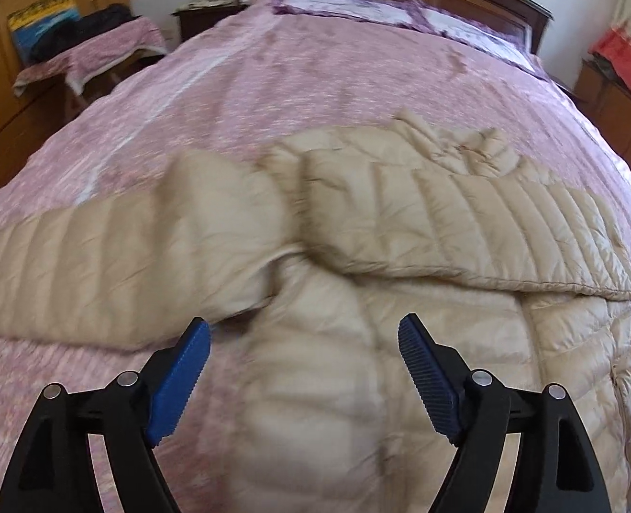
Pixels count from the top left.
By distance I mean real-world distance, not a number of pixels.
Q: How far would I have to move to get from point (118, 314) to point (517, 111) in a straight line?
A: 79.2 cm.
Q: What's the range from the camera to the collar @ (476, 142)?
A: 31.9 cm.
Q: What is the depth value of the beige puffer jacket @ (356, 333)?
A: 16.8 cm.
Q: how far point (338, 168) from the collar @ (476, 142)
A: 23.8 cm.
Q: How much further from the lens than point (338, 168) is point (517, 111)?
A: 29.2 cm.
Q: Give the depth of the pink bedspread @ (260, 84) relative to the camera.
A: 41.2 cm.
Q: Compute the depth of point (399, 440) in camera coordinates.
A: 13.4 cm.
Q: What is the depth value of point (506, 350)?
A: 16.7 cm.
